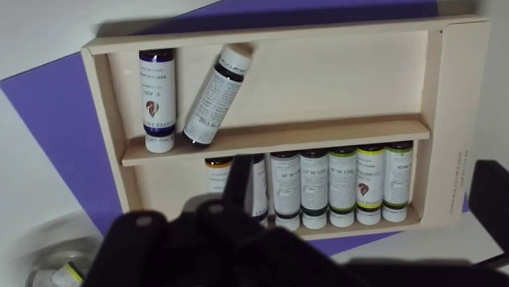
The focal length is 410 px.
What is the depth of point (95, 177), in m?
0.34
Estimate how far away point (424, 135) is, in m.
0.33
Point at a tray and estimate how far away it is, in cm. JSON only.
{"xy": [455, 118], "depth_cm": 32.1}
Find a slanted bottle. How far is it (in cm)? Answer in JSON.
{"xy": [217, 96], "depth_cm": 29.7}
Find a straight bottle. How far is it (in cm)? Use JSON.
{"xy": [158, 90], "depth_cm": 28.6}
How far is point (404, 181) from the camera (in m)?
0.35
